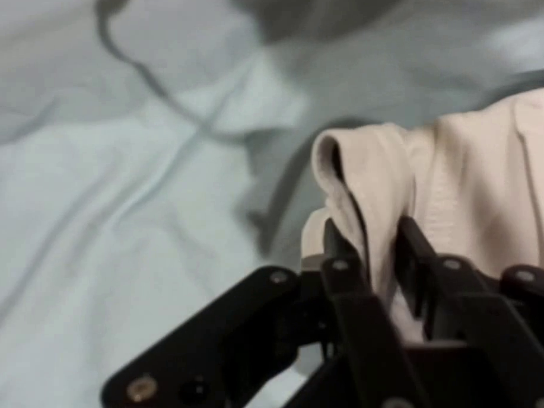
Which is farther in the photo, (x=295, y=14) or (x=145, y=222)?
(x=145, y=222)

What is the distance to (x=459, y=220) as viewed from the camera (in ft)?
0.578

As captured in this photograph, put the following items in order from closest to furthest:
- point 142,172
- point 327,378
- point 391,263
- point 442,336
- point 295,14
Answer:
point 327,378, point 442,336, point 391,263, point 295,14, point 142,172

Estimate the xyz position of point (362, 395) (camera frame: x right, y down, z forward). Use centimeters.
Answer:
(1.5, 3.2, 7.2)

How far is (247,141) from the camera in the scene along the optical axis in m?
0.263

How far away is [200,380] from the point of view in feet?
0.282

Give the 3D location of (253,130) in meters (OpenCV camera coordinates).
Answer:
(-0.011, -0.044, 0.261)

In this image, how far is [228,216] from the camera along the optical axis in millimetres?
274

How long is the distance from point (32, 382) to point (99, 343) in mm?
68

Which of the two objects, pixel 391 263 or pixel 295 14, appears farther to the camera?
pixel 295 14

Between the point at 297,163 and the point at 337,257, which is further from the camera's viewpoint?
the point at 297,163

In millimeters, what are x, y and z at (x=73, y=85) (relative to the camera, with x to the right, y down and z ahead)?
(-126, -75, 285)

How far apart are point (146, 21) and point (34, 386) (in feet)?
0.889

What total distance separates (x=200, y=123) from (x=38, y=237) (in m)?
0.147

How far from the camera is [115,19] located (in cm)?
26.8

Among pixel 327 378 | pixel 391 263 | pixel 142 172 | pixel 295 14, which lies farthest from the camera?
pixel 142 172

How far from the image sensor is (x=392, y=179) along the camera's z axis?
0.493 feet

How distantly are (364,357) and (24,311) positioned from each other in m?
0.316

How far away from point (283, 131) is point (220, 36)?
66mm

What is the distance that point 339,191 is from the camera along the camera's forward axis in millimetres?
149

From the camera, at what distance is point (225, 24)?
0.832 feet

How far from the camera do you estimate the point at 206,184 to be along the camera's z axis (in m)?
0.274

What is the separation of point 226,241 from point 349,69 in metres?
0.127
